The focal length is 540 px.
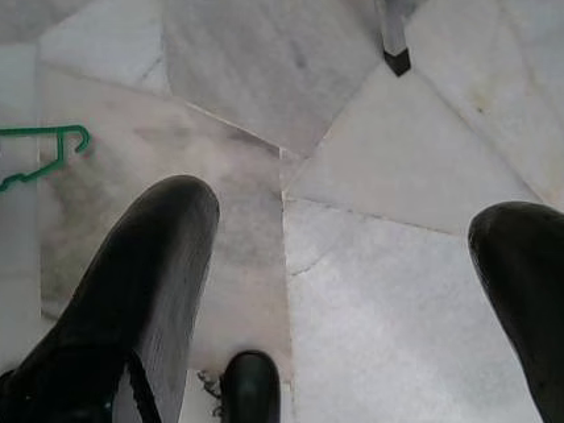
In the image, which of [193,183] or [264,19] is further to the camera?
[264,19]

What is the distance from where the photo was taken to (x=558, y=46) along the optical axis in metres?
0.693

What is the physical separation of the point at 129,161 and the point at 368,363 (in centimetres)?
38.4

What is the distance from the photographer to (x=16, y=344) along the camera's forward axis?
63.7 centimetres

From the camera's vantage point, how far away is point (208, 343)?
2.087ft

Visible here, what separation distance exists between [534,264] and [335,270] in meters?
0.571

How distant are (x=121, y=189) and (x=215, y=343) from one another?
223mm

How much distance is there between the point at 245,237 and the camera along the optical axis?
25.76 inches

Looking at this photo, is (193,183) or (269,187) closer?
(193,183)

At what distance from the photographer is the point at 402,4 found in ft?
2.282

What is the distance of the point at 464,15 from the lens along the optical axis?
696mm

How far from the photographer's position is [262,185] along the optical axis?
2.178 ft

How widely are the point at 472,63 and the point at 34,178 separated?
56.9 cm

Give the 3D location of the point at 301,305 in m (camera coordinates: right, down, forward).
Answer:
(0.024, 0.113, 0.643)

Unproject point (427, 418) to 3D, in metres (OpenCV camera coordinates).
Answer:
(0.173, 0.246, 0.626)

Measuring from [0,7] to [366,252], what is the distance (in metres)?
0.569

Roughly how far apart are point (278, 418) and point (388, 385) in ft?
0.448

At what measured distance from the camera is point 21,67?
2.253ft

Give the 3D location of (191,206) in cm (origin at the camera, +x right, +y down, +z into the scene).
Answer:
(-1.6, -0.1, 9.3)

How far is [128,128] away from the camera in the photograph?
0.675m
